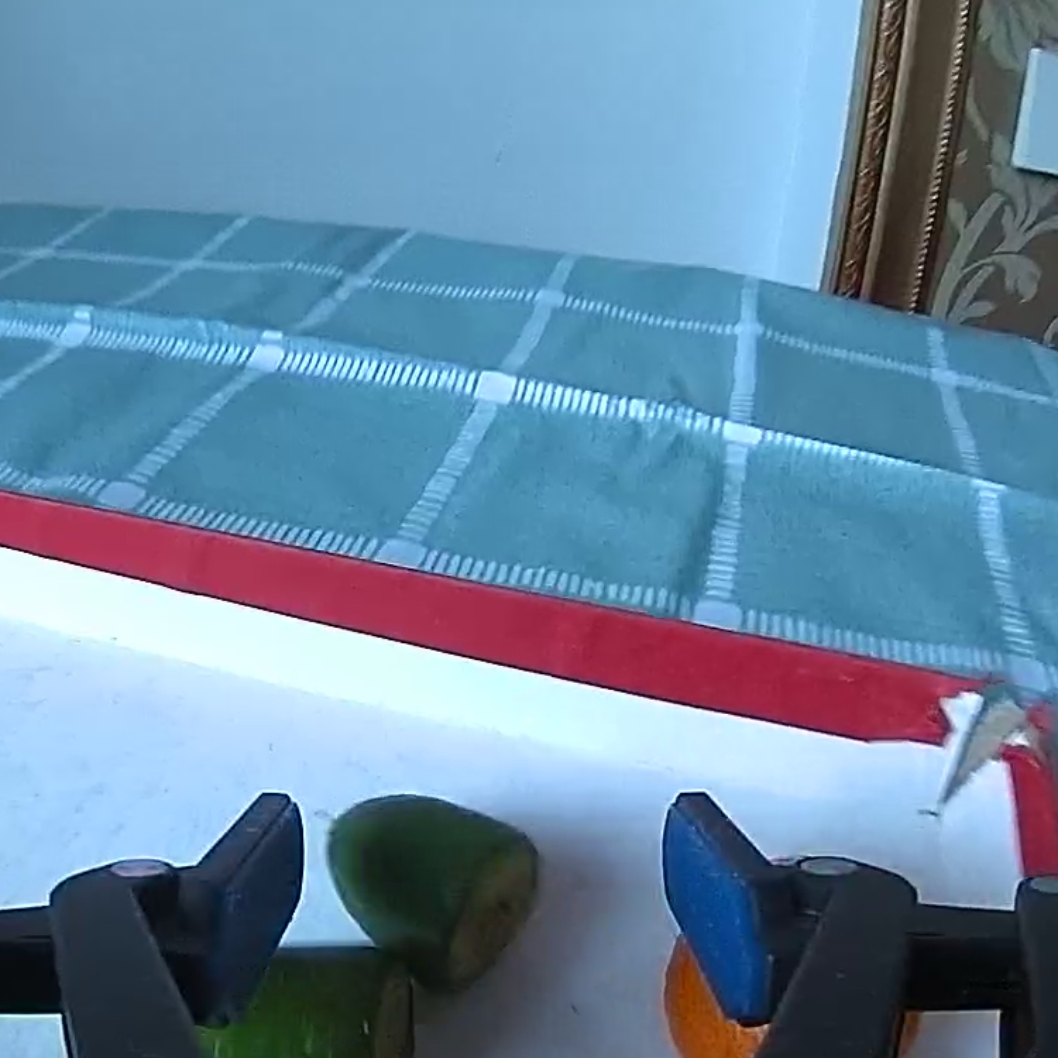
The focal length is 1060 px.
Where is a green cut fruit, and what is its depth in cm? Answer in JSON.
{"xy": [436, 882], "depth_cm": 16.9}
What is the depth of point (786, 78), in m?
0.691
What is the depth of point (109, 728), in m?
0.224
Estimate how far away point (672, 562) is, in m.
0.303
